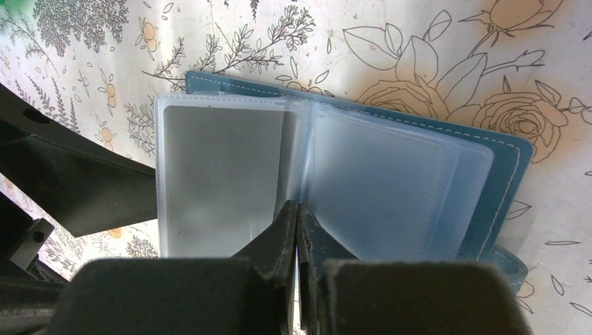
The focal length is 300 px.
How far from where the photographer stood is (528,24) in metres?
0.094

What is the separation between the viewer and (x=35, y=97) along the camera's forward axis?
0.269 meters

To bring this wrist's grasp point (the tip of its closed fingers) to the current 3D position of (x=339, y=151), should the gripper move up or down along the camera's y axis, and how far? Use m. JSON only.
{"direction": "up", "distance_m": 0.026}

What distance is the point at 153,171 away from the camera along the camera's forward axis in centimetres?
14.2

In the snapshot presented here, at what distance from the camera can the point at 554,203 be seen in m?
0.102

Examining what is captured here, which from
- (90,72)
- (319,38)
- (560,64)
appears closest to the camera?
(560,64)

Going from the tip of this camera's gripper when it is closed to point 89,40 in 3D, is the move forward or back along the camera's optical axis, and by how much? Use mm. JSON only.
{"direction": "forward", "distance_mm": 59}

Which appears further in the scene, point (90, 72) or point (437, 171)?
point (90, 72)

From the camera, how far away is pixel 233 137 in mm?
124

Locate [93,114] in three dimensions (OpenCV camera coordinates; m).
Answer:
(-0.158, -0.043, 0.230)

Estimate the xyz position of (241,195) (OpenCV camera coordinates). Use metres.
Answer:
(-0.026, 0.011, 0.134)

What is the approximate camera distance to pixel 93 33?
0.204 metres

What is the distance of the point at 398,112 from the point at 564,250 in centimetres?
7.5

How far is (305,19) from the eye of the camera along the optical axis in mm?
129

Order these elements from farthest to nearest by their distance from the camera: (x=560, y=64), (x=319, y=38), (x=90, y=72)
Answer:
(x=90, y=72)
(x=319, y=38)
(x=560, y=64)

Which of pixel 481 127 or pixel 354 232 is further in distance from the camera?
pixel 354 232

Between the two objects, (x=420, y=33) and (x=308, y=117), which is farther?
(x=308, y=117)

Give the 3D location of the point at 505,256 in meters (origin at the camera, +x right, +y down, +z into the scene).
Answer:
(0.077, 0.032, 0.112)

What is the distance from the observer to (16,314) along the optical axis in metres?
0.082

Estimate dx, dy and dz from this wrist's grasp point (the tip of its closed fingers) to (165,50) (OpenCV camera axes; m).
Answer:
(-0.077, -0.089, 0.025)

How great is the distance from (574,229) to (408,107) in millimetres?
70

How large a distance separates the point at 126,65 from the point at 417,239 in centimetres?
20.1

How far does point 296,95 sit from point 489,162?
3.24 inches

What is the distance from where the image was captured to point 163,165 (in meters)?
0.121

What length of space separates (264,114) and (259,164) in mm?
22

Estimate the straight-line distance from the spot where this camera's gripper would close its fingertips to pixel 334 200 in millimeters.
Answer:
25

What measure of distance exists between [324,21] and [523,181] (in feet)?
0.317
